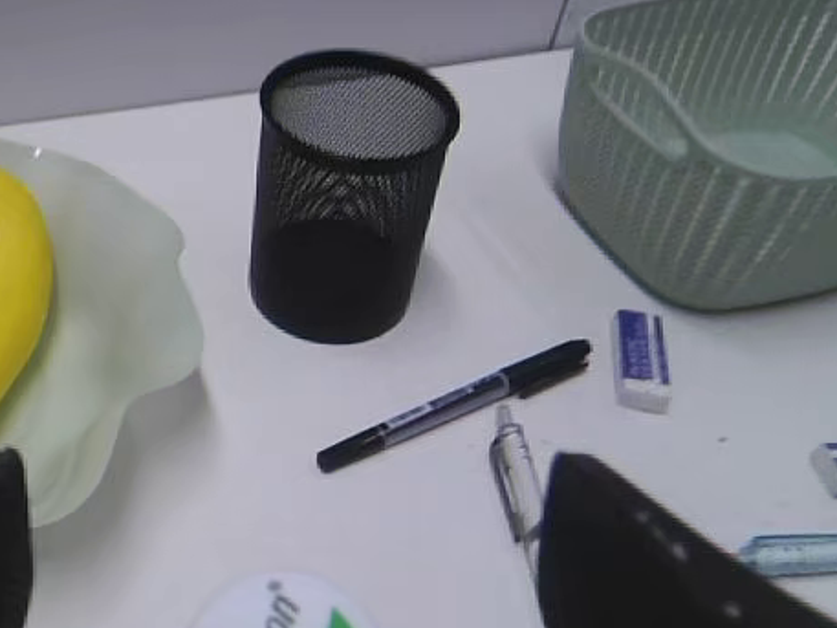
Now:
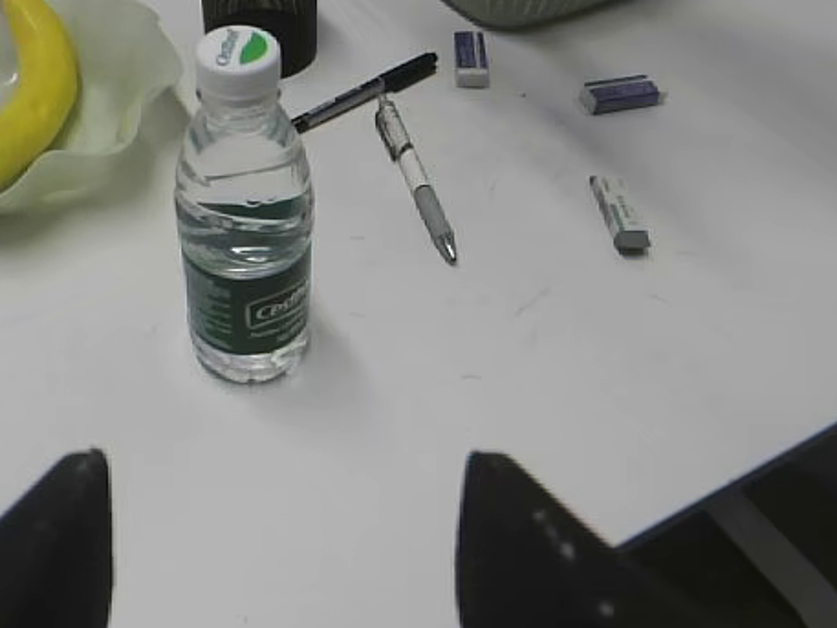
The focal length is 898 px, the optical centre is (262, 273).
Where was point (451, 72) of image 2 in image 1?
[610, 376]
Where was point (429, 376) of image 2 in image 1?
out of view
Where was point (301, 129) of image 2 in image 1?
[373, 448]
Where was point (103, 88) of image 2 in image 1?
[85, 331]
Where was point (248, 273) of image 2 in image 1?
out of view
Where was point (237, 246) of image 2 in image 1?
out of view
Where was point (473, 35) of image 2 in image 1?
[647, 321]
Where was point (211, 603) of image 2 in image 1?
out of view
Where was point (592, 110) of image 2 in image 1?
[835, 491]
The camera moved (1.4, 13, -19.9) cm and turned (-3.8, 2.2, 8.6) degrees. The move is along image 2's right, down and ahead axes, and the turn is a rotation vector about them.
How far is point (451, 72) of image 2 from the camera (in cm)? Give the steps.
Same point in image 1: (610, 376)
Lens distortion: small
With the camera's turn undone = (610, 376) rotated by (3.8, -2.2, -8.6) degrees = (577, 266)
Parallax in y = 266 - 72 = 194 px
Pixels from centre = 266 - 273 = -7 px
Depth = (focal length * move down - pixels from centre * move ahead) / parallax = (898 * 13 - (-7) * (-19.9)) / 194 = (11674 - 139.3) / 194 = 11534.7 / 194 = 59.5 cm
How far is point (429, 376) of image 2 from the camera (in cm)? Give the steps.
Same point in image 1: out of view, so can't triangulate
Estimated depth ~ 43.4 cm
